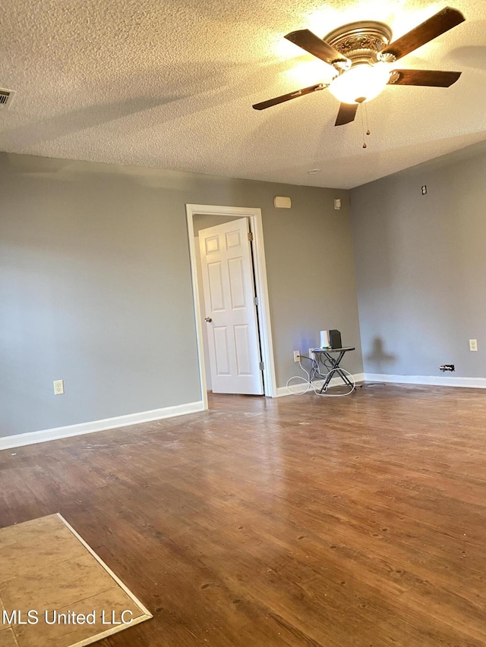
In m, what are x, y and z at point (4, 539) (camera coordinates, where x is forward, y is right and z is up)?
(2.02, -0.99, -0.90)

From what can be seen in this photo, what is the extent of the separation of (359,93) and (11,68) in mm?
1867

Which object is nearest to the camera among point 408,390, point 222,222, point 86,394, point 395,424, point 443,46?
point 443,46

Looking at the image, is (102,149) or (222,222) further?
(222,222)

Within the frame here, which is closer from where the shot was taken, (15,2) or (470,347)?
(15,2)

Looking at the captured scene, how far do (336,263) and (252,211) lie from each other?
4.26ft

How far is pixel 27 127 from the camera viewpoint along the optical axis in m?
3.41

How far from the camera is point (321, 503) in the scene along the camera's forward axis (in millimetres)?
2145

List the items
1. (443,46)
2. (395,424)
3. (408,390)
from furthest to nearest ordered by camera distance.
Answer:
(408,390) > (395,424) > (443,46)

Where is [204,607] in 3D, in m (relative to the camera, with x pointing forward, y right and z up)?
(1.41, -0.11, -0.83)

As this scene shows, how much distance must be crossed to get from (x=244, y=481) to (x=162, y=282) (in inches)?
99.9

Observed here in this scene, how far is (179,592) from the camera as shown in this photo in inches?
59.5

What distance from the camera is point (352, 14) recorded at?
2.43 meters

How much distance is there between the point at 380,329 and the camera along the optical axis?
18.9 feet

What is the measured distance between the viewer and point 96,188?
4.29m

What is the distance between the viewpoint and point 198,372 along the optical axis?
4773 millimetres

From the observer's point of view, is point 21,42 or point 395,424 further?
point 395,424

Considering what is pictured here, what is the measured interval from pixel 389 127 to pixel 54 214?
114 inches

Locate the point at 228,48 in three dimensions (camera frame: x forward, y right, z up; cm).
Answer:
(262, -8, 148)

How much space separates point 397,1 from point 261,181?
2.97 meters

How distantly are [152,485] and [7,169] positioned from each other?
111 inches

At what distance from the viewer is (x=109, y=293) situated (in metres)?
4.32

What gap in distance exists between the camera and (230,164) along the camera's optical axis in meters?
4.61
